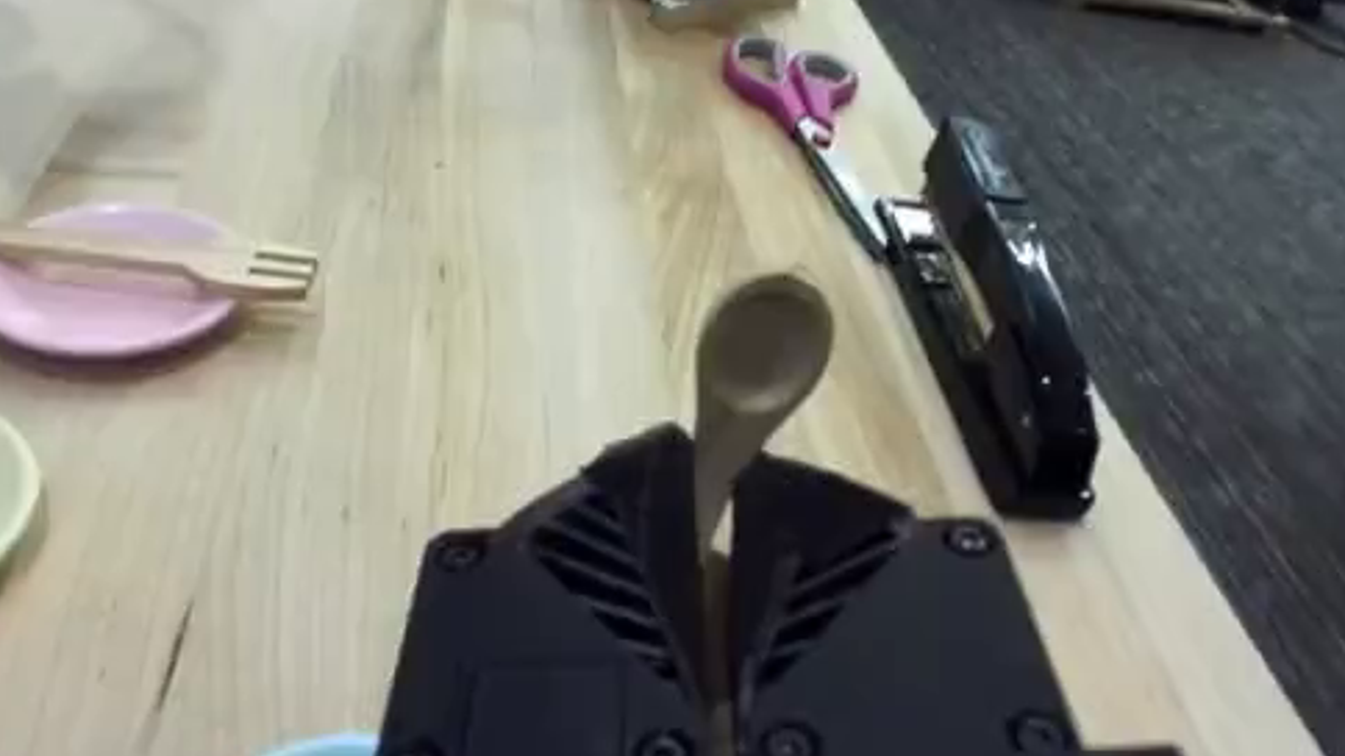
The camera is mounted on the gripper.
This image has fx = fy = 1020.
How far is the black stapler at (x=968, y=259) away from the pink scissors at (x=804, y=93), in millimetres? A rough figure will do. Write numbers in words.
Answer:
one hundred eighty-four millimetres
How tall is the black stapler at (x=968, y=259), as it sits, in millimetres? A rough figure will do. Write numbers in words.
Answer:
sixty-one millimetres
